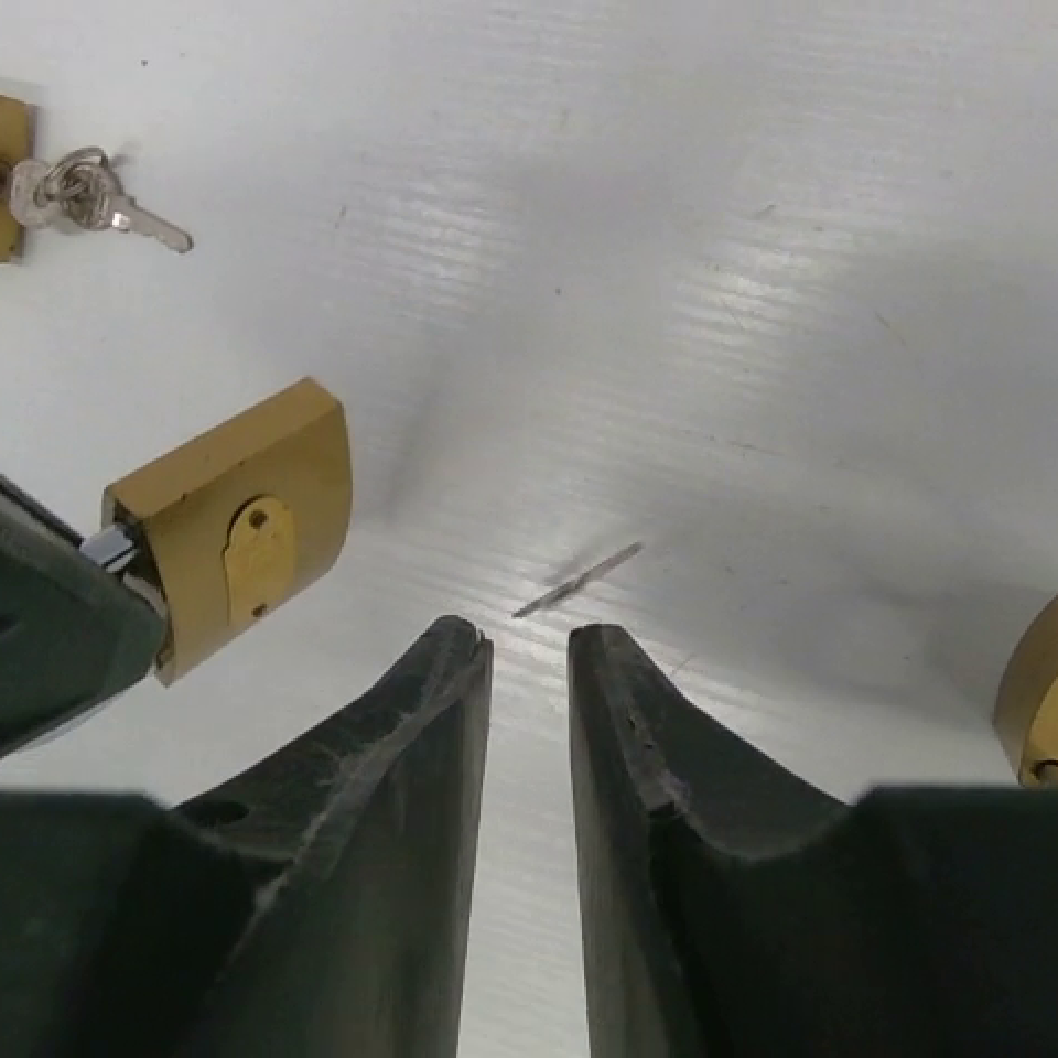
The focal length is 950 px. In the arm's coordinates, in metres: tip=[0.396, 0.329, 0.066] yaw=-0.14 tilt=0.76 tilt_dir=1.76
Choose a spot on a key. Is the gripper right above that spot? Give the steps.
Key: pixel (578, 578)
Spot straight below the gripper: (600, 573)
Gap right in the picture ≈ -0.004 m
Gap up in the picture ≈ -0.002 m
Picture right, in the arm's axes = (cos(yaw), sin(yaw)) = (cos(-0.14), sin(-0.14)) = (0.990, -0.140)
Picture up, in the arm's axes = (-sin(yaw), cos(yaw)) = (0.140, 0.990)
Move = gap right * picture right + gap up * picture up = -0.004 * (0.990, -0.140) + (-0.002) * (0.140, 0.990) = (-0.004, -0.001) m
New position = tip + move = (0.396, 0.329) + (-0.004, -0.001) = (0.392, 0.328) m
Length of the move = sqrt((-0.004)^2 + (-0.001)^2) = 0.004 m
Lined up (within 0.02 m)? 0.004 < 0.02, so yes
